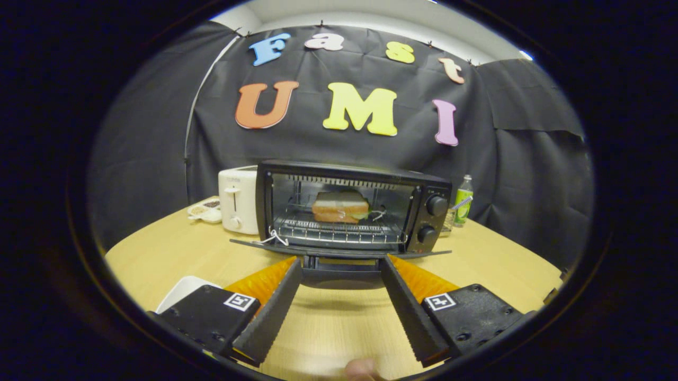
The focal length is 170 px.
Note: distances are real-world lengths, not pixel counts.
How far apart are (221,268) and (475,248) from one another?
0.59 m

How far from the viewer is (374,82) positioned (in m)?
0.68

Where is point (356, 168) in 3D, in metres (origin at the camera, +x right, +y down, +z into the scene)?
(0.019, -0.048, 0.246)

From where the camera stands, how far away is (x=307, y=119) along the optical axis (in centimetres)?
67.2

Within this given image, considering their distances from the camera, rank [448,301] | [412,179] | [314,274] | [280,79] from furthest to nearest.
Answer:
1. [280,79]
2. [412,179]
3. [314,274]
4. [448,301]

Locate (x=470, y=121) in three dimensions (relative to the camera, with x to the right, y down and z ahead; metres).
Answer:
(0.747, -0.515, 0.719)

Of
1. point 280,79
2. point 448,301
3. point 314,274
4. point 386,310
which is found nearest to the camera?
point 448,301

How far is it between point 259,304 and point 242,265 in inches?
8.81

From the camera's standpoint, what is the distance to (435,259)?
1.045 feet

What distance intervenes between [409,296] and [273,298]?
0.08 meters

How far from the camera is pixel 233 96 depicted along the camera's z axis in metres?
0.59

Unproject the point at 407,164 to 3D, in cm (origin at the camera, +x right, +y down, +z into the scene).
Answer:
(28.6, -17.0, 73.9)

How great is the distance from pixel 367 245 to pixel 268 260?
0.598ft

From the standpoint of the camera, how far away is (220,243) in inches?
11.16

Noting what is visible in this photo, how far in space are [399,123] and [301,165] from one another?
26.53 inches

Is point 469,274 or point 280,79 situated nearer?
point 469,274

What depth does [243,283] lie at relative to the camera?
0.09 meters

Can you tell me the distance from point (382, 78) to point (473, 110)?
615 mm

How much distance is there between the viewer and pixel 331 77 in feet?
2.14

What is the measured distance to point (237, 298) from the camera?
0.206ft

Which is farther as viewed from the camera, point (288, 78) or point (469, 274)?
point (288, 78)

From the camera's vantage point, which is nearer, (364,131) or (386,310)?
(386,310)

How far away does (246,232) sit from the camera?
33.4cm
